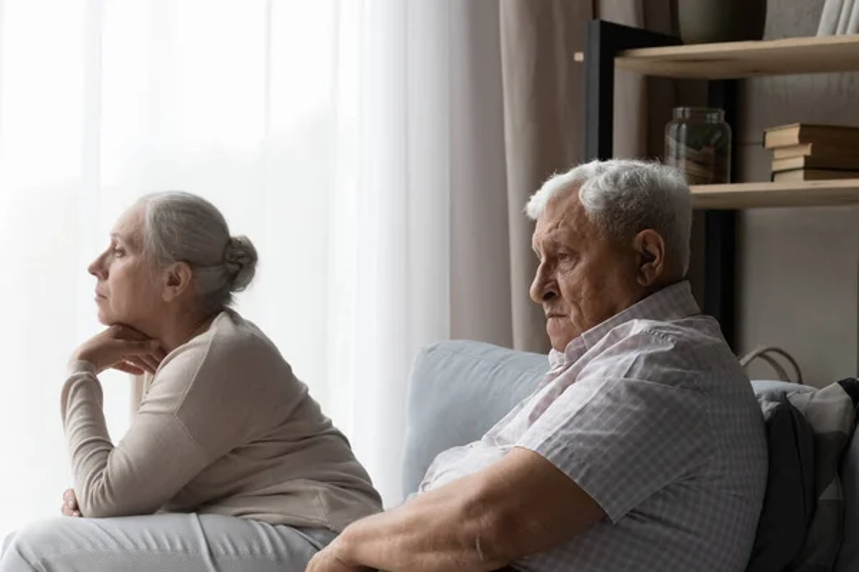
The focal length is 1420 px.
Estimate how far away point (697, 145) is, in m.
3.023
